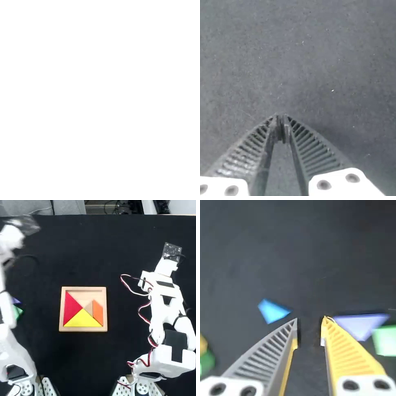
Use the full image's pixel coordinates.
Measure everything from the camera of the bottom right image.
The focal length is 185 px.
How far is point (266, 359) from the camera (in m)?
0.09
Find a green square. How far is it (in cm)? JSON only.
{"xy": [394, 341], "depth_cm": 21.7}
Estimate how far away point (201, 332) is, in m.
0.35
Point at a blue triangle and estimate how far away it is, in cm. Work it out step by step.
Position in the image: (273, 311)
Endpoints: (269, 300), (279, 319)
Apparent size = sqrt((279 - 269)^2 + (319 - 300)^2) = 21 px
True size: about 3.3 cm
Distance = focal length * true size / apparent size = 185 * 3.3 / 21 = 29.1 cm
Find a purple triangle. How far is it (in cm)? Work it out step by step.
Position in the image: (360, 323)
Endpoints: (360, 314), (362, 341)
Apparent size = sqrt((362 - 360)^2 + (341 - 314)^2) = 27 px
True size: about 3.5 cm
Distance = focal length * true size / apparent size = 185 * 3.5 / 27 = 24.0 cm
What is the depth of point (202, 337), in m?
0.36
